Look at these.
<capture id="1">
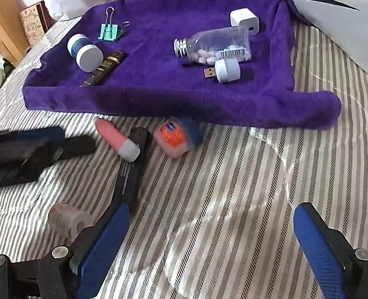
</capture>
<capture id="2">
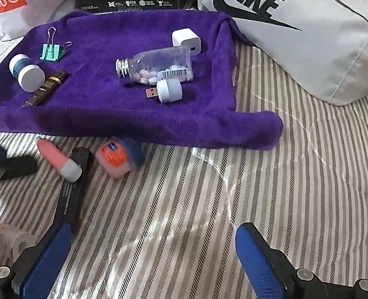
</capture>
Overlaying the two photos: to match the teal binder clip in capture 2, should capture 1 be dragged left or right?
Left.
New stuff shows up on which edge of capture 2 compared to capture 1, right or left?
Right.
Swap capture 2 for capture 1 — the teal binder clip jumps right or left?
Right.
